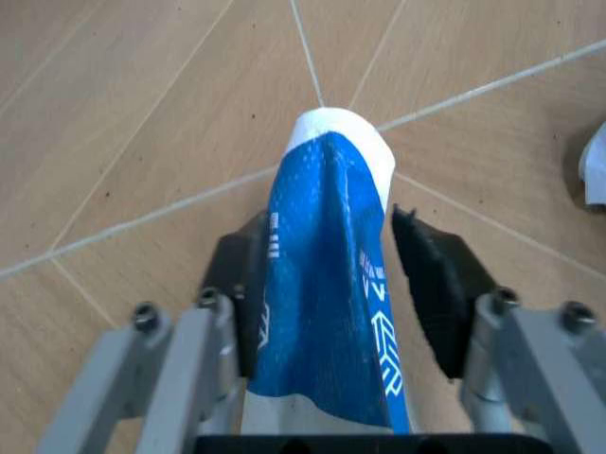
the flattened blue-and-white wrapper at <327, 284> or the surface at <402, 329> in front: the flattened blue-and-white wrapper at <327, 284>
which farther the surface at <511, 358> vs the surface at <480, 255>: the surface at <480, 255>
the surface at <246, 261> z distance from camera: 4.0 in
